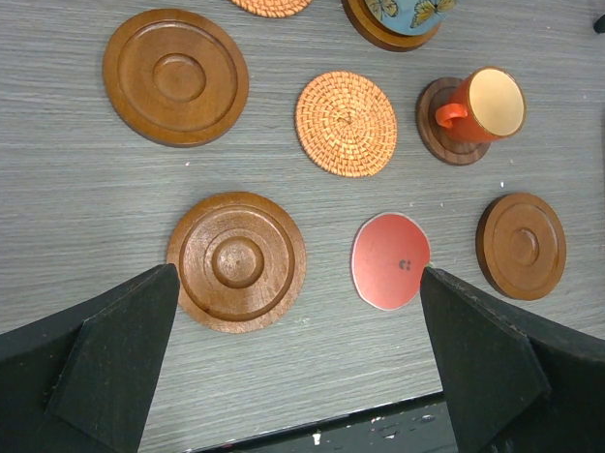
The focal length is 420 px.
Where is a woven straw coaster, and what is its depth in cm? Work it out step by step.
Position in the image: (344, 114)
Endpoints: (346, 72), (346, 175)
Span in pixels = 175 − 72 = 103 px
True span ≈ 9.6 cm
Distance from the camera = focal length × true span / span in pixels = 420 × 9.6 / 103 = 39.1 cm
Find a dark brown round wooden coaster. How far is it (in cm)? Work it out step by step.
Position in the image: (176, 73)
Endpoints: (108, 44), (241, 110)
Span in pixels = √((241 − 108)² + (110 − 44)²) = 148 px
True span ≈ 10.8 cm
Distance from the camera = focal length × true span / span in pixels = 420 × 10.8 / 148 = 30.6 cm
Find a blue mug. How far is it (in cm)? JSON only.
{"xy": [409, 10], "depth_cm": 36.2}
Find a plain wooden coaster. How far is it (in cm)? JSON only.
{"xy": [461, 153], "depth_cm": 40.9}
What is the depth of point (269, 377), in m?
0.333
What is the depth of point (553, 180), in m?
0.456
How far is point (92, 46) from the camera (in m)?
0.314
